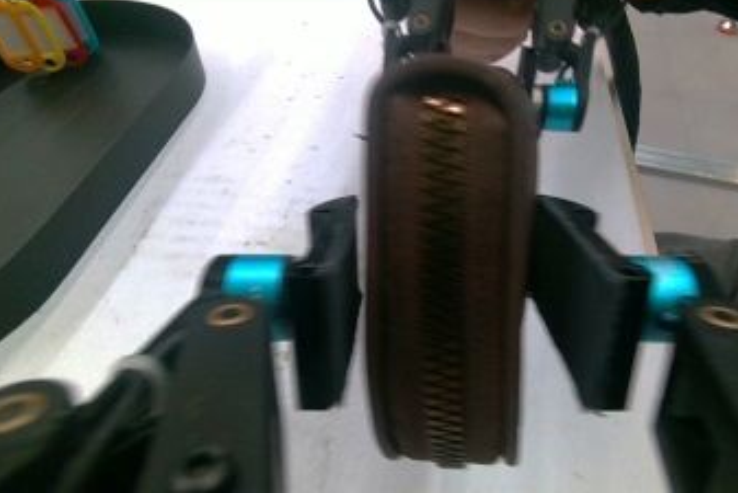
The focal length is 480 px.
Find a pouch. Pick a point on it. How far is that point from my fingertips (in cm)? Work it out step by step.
Where the fingertips would meet: pixel (445, 261), depth ≈ 11.4 cm
Pouch: pixel (450, 239), depth ≈ 8.8 cm
Forward = object depth − fingertip depth = 8.8 − 11.4 = -2.6 cm
Right of the fingertips ≈ -0.1 cm
Down from the fingertips ≈ -0.6 cm
Total distance = √(forward² + right² + down²) = √((-2.6)² + (-0.1)² + (-0.6)²) = 2.7 cm
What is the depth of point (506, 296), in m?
0.092
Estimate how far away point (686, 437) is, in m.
0.070
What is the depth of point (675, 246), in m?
0.368
